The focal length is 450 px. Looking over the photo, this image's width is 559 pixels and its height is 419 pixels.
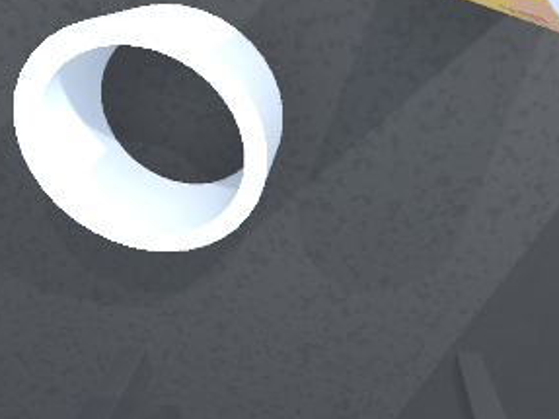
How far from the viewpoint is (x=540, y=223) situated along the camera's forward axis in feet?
0.735

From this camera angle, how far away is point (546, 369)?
1.466 meters

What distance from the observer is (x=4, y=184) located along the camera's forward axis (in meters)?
0.255

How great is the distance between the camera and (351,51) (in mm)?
197

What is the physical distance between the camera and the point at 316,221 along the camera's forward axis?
0.242 m

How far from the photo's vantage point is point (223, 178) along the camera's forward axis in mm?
237

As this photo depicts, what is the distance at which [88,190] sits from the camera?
20.3 cm

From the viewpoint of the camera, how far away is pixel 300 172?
229 millimetres
